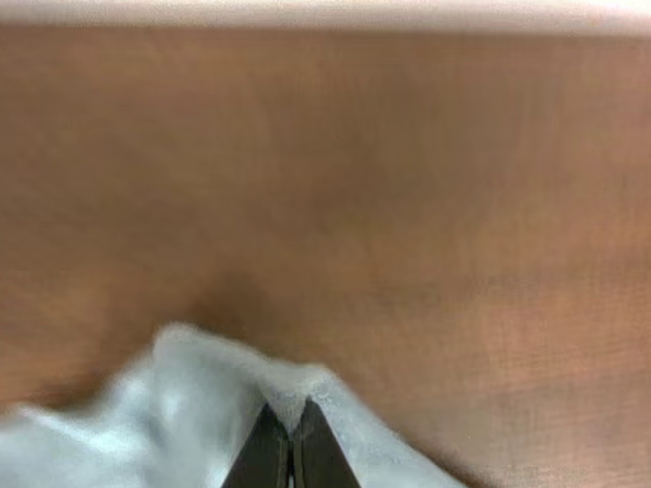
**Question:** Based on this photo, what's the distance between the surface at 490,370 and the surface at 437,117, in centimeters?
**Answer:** Straight line: 10.1 centimeters.

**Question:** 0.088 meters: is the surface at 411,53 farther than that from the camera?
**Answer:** Yes

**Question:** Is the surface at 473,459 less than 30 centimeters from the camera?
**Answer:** Yes

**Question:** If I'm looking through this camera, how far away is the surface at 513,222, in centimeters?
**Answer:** Depth: 20.3 centimeters.

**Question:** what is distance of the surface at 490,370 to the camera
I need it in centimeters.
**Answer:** The camera is 18.7 centimeters from the surface at 490,370.

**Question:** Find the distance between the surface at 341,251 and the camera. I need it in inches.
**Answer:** Looks like 7.1 inches.

